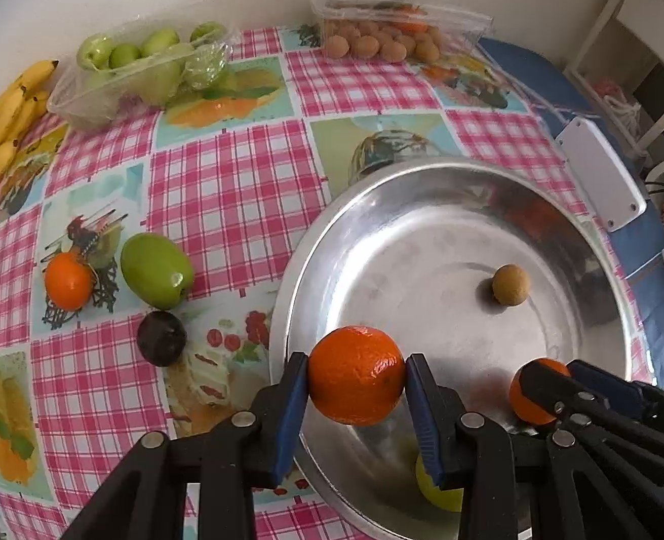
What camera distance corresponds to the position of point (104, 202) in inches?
7.48

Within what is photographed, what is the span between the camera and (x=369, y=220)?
0.175 m

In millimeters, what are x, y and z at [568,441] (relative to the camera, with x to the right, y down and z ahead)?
(63, 47, 57)

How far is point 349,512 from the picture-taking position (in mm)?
107

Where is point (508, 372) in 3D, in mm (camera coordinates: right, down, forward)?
(110, 64, 166)

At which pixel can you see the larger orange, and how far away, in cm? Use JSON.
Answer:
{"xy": [355, 375], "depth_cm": 10.5}

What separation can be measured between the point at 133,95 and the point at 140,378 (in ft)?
0.749

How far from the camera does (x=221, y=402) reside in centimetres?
15.2

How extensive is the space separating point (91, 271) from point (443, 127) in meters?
0.296

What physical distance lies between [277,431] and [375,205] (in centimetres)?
13.1

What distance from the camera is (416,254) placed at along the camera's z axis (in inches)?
7.44

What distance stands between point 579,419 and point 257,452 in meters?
0.095

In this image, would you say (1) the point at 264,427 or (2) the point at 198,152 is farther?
(2) the point at 198,152

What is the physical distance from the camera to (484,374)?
0.165m

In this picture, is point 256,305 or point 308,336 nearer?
point 308,336

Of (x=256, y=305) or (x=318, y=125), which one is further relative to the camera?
(x=318, y=125)

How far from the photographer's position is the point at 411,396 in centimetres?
10.4

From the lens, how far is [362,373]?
0.347ft
